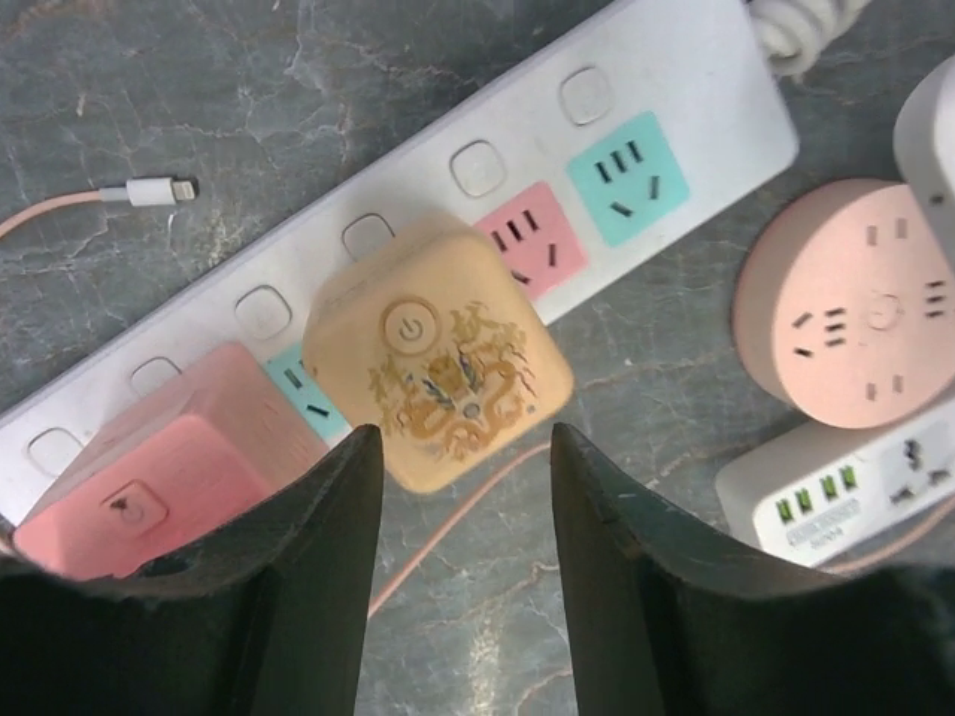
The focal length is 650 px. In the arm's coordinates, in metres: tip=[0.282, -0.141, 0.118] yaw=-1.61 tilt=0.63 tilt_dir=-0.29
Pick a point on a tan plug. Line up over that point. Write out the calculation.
Tan plug: at (437, 375)
Where the gripper would land: (451, 410)
Offset right in the image ≈ -0.003 m
Offset up in the image ≈ 0.010 m
Image right, in the arm's axes = (cos(yaw), sin(yaw)) = (cos(-1.61), sin(-1.61)) = (-0.039, -0.999)
Image up, in the arm's axes = (-sin(yaw), cos(yaw)) = (0.999, -0.039)
Move = offset right × image right + offset up × image up = -0.003 × (-0.039, -0.999) + 0.010 × (0.999, -0.039) = (0.010, 0.003) m
Target = tip + move = (0.282, -0.141) + (0.010, 0.003) = (0.292, -0.138) m
Length of the move = √(0.010² + 0.003²) = 0.010 m
Lined up before moving (within 0.02 m)? 0.010 < 0.02, so yes
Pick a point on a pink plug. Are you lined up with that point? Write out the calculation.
Pink plug: at (166, 478)
Where the gripper would land: (451, 410)
Offset right in the image ≈ -0.072 m
Offset up in the image ≈ -0.014 m
Image right, in the arm's axes = (cos(yaw), sin(yaw)) = (cos(-1.61), sin(-1.61)) = (-0.039, -0.999)
Image up, in the arm's axes = (-sin(yaw), cos(yaw)) = (0.999, -0.039)
Move = offset right × image right + offset up × image up = -0.072 × (-0.039, -0.999) + (-0.014) × (0.999, -0.039) = (-0.011, 0.072) m
Target = tip + move = (0.282, -0.141) + (-0.011, 0.072) = (0.271, -0.069) m
Length of the move = √((-0.011)² + 0.072²) = 0.073 m
Lined up (within 0.02 m)? 0.073 ≥ 0.02, so no
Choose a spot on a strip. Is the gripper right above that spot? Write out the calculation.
Strip: at (666, 61)
Where the gripper would land: (451, 410)
Offset right in the image ≈ 0.079 m
Offset up in the image ≈ 0.094 m
Image right, in the arm's axes = (cos(yaw), sin(yaw)) = (cos(-1.61), sin(-1.61)) = (-0.039, -0.999)
Image up, in the arm's axes = (-sin(yaw), cos(yaw)) = (0.999, -0.039)
Move = offset right × image right + offset up × image up = 0.079 × (-0.039, -0.999) + 0.094 × (0.999, -0.039) = (0.091, -0.083) m
Target = tip + move = (0.282, -0.141) + (0.091, -0.083) = (0.373, -0.224) m
Length of the move = √(0.091² + (-0.083)²) = 0.123 m
Lined up (within 0.02 m)? 0.123 ≥ 0.02, so no
